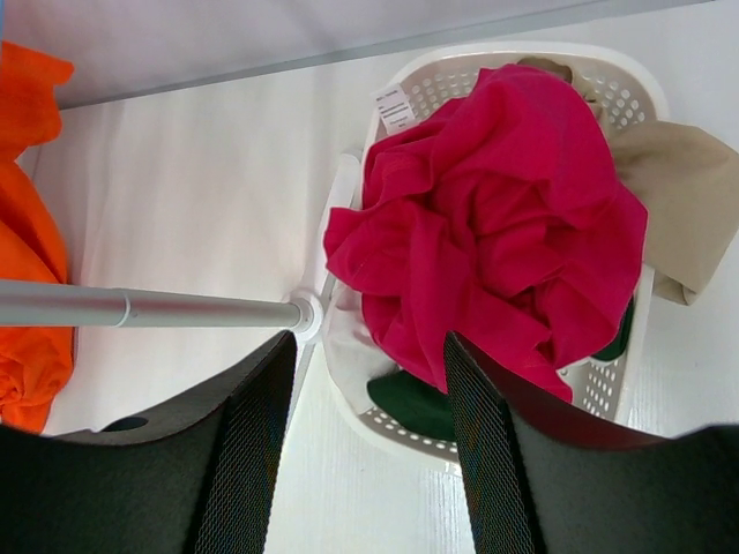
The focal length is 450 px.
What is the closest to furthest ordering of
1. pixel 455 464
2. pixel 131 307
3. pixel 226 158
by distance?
pixel 131 307 < pixel 455 464 < pixel 226 158

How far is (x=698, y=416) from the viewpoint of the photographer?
1.244 feet

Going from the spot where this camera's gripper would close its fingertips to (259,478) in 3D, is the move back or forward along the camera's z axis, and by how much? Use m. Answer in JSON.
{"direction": "back", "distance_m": 0.048}

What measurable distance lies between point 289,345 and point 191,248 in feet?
1.587

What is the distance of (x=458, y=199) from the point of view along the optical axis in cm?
30.9

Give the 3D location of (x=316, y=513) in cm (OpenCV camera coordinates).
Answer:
(-6.1, 24.8, 47.6)

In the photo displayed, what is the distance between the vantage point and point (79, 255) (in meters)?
0.625

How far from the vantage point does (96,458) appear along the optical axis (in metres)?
0.046

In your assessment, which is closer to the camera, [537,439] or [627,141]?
[537,439]

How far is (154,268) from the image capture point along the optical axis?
1.908 feet

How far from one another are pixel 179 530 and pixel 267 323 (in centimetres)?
35.0

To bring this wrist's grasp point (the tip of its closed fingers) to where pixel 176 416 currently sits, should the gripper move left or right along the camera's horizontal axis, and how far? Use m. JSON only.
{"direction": "left", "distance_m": 0.033}

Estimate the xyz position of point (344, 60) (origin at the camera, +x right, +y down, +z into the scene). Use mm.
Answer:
(-35, -259, 529)

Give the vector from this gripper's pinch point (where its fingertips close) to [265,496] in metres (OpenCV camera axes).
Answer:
(-0.025, 0.035, -0.042)

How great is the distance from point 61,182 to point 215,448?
0.742m

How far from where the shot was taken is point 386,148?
34.5 centimetres

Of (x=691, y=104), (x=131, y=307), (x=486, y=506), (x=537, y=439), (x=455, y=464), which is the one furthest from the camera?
(x=691, y=104)

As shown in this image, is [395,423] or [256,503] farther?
[395,423]

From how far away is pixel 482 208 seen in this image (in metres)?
0.321

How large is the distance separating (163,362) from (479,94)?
48.2cm

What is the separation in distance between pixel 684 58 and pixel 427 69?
9.49 inches

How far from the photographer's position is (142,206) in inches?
23.60

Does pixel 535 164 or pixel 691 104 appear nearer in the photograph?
pixel 535 164

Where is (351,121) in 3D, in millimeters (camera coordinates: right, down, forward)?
(-27, -181, 516)

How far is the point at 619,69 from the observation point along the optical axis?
35.1 cm

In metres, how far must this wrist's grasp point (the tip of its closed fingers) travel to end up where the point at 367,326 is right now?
0.205

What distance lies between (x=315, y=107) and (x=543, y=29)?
0.260 meters
